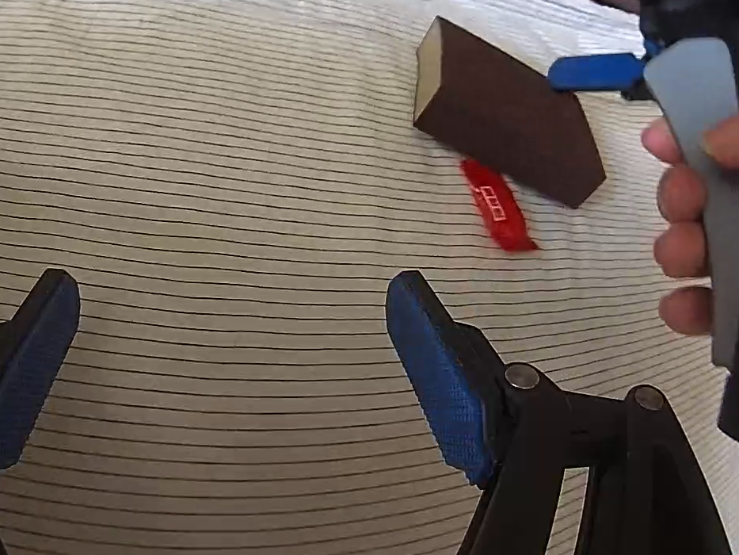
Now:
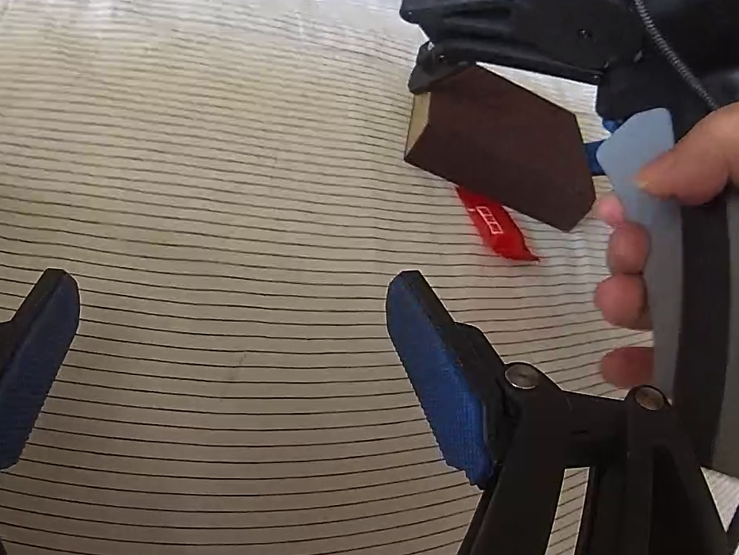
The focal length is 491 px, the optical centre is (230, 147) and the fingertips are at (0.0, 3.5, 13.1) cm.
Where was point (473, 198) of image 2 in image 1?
[477, 173]
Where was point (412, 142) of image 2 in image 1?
[422, 107]
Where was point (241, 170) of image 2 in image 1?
[239, 145]
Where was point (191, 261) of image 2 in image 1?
[186, 238]
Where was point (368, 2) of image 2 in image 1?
out of view
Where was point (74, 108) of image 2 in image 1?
[68, 81]
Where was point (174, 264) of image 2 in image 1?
[170, 241]
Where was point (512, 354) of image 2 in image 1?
[513, 343]
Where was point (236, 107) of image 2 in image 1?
[233, 80]
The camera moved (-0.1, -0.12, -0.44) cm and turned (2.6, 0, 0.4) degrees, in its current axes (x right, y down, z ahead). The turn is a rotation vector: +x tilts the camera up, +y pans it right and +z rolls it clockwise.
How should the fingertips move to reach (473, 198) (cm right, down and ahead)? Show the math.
Match in image 1: (477, 173)
Lens distortion: too large to triangulate
Depth by eye ≈ 19.4 cm
Right of the camera ≈ 10.6 cm
Down from the camera ≈ 2.2 cm
From the fingertips = (right, down, depth) - fingertips = (10.6, 2.2, 19.4) - (0.0, 3.5, 13.1) = (10.6, -1.3, 6.3) cm
Is that point where the fingertips would close? no
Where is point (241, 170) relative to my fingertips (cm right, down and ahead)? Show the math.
Match in image 1: (239, 145)
Lens distortion: small
Without the rotation = (239, 145) rotated by (-2.6, 0, -0.4) degrees = (239, 167)
Shift in y = 167 - 170 = -3 px, too small to triangulate
Depth by eye ≈ 17.8 cm
Right of the camera = (x - centre x) · depth / focal length = (241 - 230) · 17.8 / 491 = 0.4 cm
Down from the camera = (y - centre y) · depth / focal length = (170 - 147) · 17.8 / 491 = 0.8 cm
From the fingertips = (right, down, depth) - fingertips = (0.4, 0.8, 17.8) - (0.0, 3.5, 13.1) = (0.4, -2.7, 4.7) cm
Is that point where the fingertips would close? no
